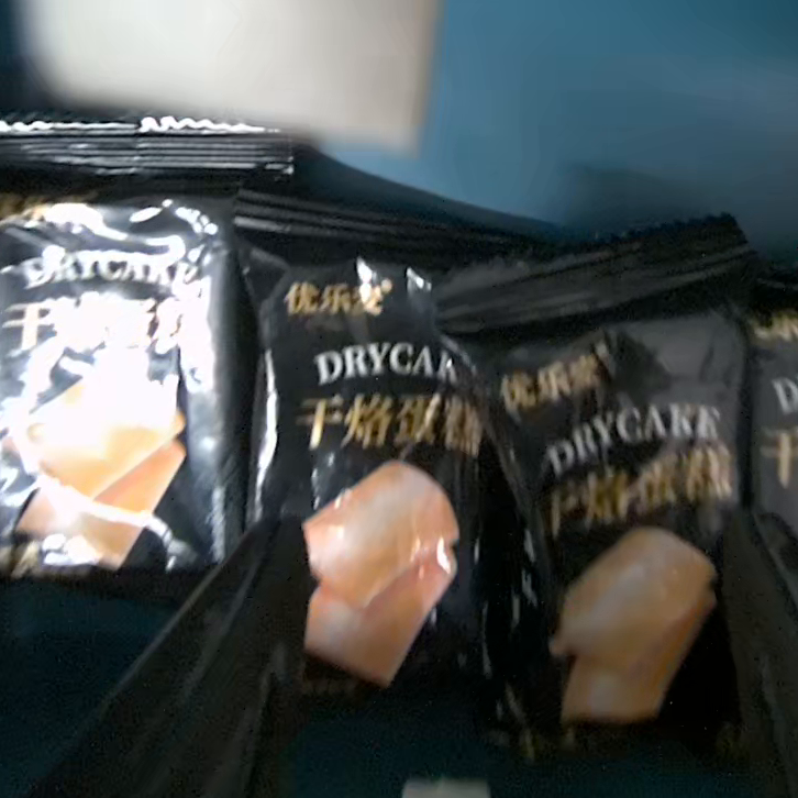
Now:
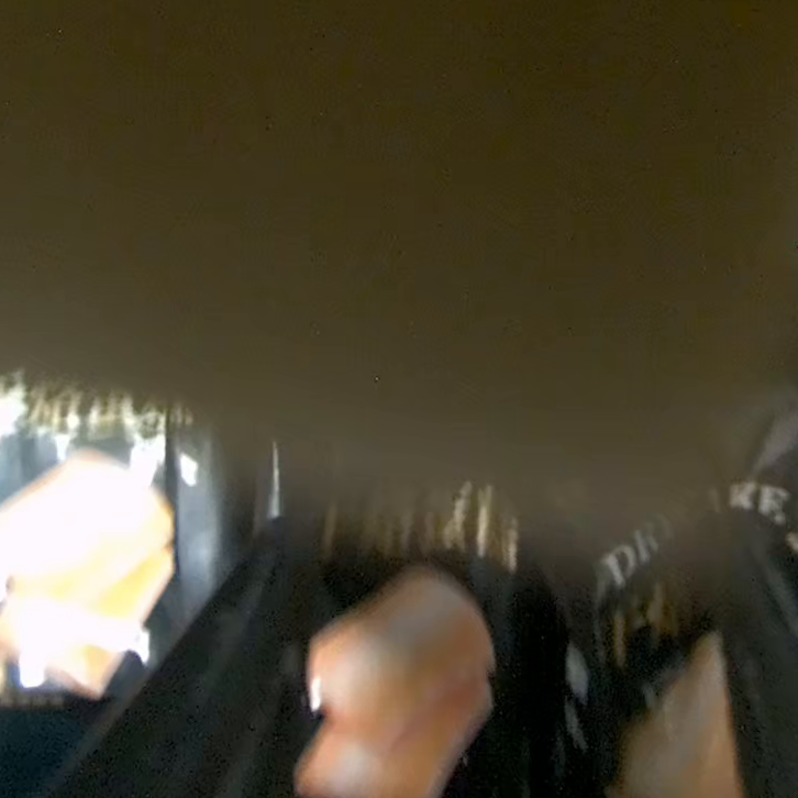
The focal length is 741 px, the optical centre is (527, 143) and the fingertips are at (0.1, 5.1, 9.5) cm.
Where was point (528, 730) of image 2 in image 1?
[487, 590]
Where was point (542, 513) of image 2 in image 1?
[497, 414]
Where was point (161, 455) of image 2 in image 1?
[172, 356]
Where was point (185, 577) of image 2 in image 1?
[193, 464]
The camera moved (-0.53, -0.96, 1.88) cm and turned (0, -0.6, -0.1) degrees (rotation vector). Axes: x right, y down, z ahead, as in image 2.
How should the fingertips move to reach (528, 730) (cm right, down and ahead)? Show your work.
Same point in image 1: (487, 590)
Lens distortion: small
With the camera's turn undone = (487, 590) rotated by (0, 0.6, 0.1) degrees = (494, 590)
Shift in y = 590 - 730 = -140 px
Pixels from centre = 590 - 143 = 447 px
Depth = (focal length * move down - pixels from centre * move ahead) / shift = (741 * (-0.96) - 447 * 1.88) / (-140) = (-711.36 - 840.36) / (-140) = -1551.72 / (-140) = 11.1 cm
Right of the camera ~ 0.0 cm
Down from the camera ~ 8.2 cm
Offset = (right, down, depth) - fingertips = (0.0, 8.2, 11.1) - (0.1, 5.1, 9.5) = (-0.1, 3.1, 1.6) cm
Between the fingers? no
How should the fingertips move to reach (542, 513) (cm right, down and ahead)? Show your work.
Same point in image 1: (497, 414)
Lens distortion: small
With the camera's turn undone = (497, 414) rotated by (0, 0.6, 0.1) degrees = (504, 414)
Shift in y = 414 - 513 = -99 px
Pixels from centre = 414 - 143 = 271 px
Depth = (focal length * move down - pixels from centre * move ahead) / shift = (741 * (-0.96) - 271 * 1.88) / (-99) = (-711.36 - 509.48) / (-99) = -1220.84 / (-99) = 12.3 cm
Right of the camera ~ 0.3 cm
Down from the camera ~ 5.7 cm
Offset = (right, down, depth) - fingertips = (0.3, 5.7, 12.3) - (0.1, 5.1, 9.5) = (0.2, 0.6, 2.8) cm
Between the fingers? no
